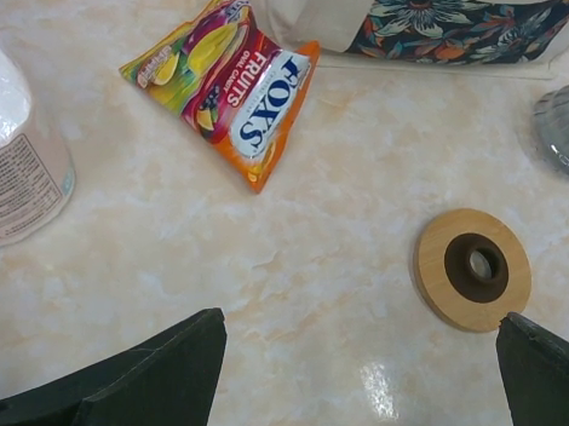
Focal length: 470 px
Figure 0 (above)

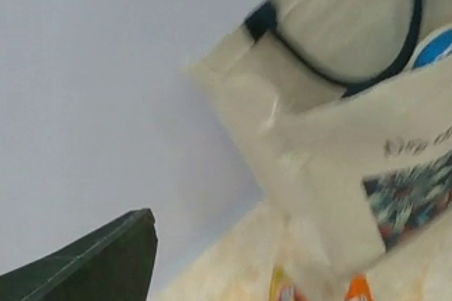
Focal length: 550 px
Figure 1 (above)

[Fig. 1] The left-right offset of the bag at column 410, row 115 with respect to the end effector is 3 inches right.
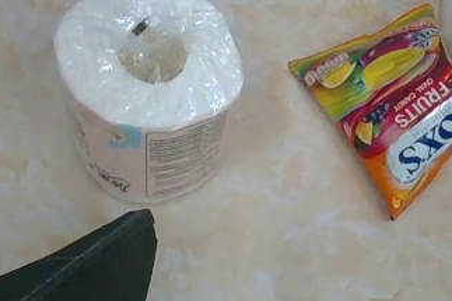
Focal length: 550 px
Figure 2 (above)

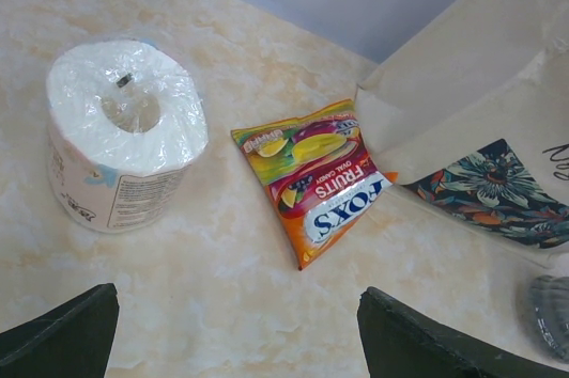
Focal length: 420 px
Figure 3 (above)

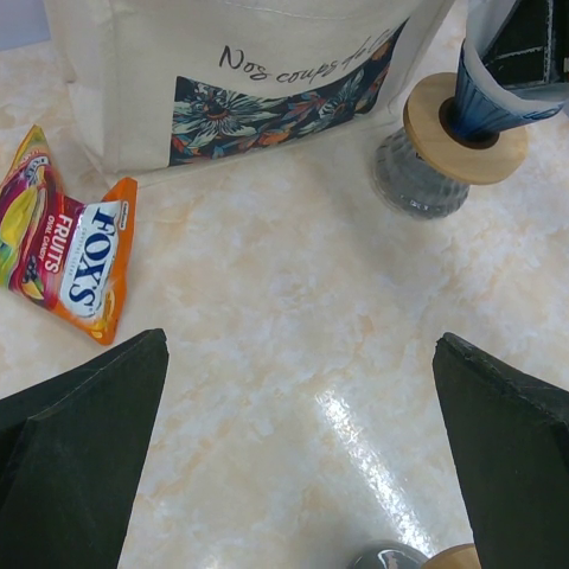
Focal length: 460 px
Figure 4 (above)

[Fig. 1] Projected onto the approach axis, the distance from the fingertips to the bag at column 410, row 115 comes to 8 inches.
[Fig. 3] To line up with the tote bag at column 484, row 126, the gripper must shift right.
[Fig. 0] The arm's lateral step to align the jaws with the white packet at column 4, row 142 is 8 inches left.
